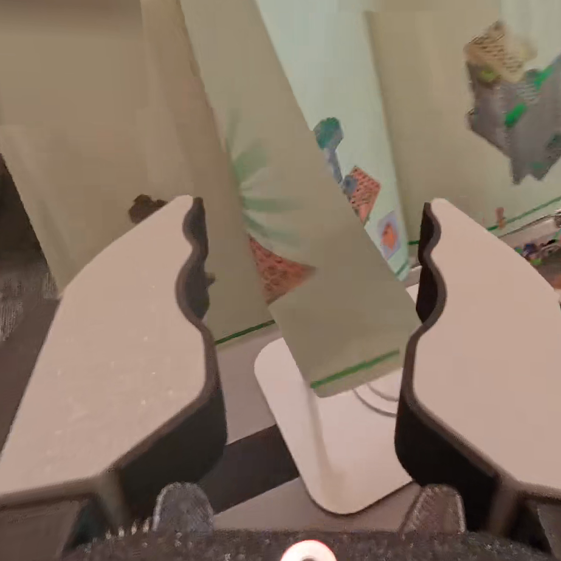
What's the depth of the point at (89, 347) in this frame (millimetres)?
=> 83 mm.
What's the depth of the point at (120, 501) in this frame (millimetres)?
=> 68 mm.
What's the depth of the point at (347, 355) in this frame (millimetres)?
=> 165 mm.
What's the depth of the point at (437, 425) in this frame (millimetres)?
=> 69 mm.
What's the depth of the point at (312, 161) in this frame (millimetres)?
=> 148 mm.
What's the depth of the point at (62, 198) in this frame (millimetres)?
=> 241 mm.
